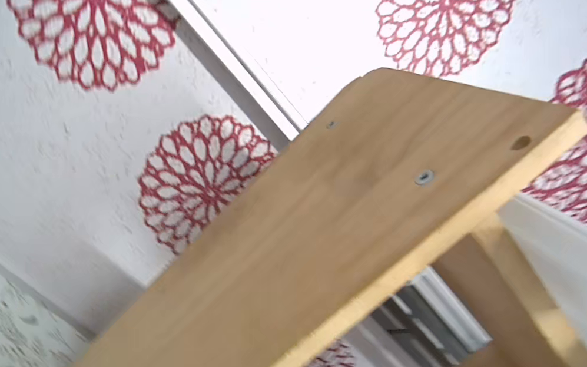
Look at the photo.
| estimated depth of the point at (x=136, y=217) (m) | 0.55 |
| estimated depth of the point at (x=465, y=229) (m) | 0.23 |
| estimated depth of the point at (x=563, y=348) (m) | 0.28 |
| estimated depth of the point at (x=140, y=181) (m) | 0.53 |
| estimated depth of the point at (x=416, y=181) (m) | 0.26 |
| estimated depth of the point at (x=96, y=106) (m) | 0.49 |
